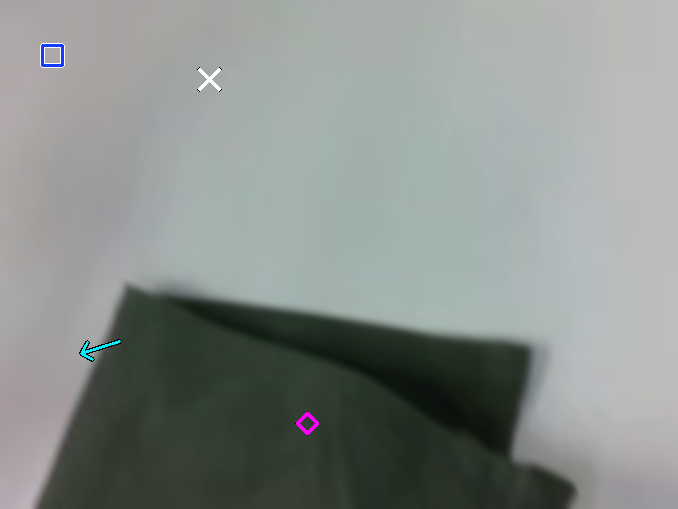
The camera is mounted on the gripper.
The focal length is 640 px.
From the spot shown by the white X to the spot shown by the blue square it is 191 millimetres.
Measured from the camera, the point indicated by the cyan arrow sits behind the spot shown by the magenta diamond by 95 millimetres.
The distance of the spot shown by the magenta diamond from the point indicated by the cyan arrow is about 176 millimetres.
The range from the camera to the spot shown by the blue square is 541 millimetres.
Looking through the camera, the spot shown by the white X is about 437 millimetres away.
